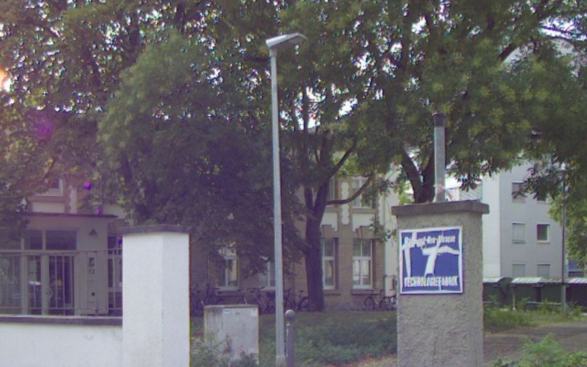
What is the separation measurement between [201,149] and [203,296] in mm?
16849

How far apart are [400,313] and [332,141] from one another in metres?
6.90

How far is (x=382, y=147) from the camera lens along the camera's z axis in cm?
1227

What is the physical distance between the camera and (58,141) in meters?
18.9

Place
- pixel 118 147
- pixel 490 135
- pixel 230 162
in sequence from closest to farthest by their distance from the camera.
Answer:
1. pixel 490 135
2. pixel 118 147
3. pixel 230 162

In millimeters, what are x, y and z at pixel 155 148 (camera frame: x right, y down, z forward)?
(-2868, -711, 15248)

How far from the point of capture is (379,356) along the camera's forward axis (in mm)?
12834

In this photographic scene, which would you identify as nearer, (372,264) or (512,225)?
(372,264)

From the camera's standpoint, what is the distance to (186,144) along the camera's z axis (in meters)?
15.1

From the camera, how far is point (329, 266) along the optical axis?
3488 cm

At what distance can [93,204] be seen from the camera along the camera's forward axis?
28.6 meters

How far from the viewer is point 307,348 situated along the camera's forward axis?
1331 centimetres

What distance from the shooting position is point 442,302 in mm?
6000

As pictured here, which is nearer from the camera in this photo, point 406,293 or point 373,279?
point 406,293

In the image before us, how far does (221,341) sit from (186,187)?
755 cm

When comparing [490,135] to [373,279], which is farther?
[373,279]

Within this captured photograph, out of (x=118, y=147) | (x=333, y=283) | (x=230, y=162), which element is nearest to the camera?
(x=118, y=147)

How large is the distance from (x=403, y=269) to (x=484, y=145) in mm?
6184

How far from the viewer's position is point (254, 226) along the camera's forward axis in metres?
17.5

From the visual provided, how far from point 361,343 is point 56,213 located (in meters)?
15.7

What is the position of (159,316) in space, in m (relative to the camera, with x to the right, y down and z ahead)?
(-1.38, 1.30, 7.42)

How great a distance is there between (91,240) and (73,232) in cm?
71

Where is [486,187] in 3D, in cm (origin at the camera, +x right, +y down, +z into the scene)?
(1470, 57, 6212)
